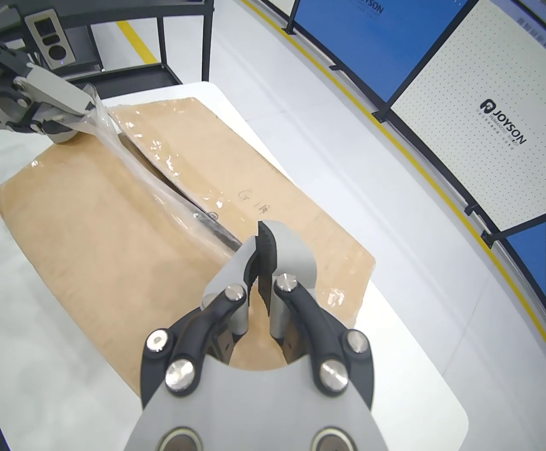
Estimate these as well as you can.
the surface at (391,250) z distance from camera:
1.193 metres
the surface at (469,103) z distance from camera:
1.287 metres
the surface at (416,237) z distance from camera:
1.295 metres
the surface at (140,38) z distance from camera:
1.467 metres
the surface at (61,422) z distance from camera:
0.230 metres
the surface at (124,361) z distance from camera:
0.149 metres
